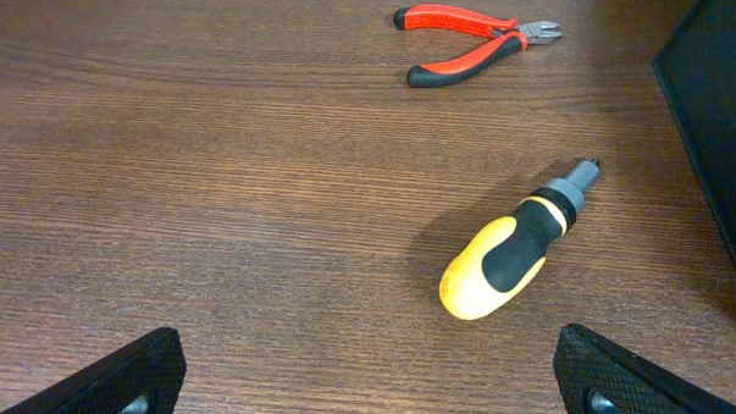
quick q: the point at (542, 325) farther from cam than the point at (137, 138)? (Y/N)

N

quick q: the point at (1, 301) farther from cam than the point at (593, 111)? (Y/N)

N

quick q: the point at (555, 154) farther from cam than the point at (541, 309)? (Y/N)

Y

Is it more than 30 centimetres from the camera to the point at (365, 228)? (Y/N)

N

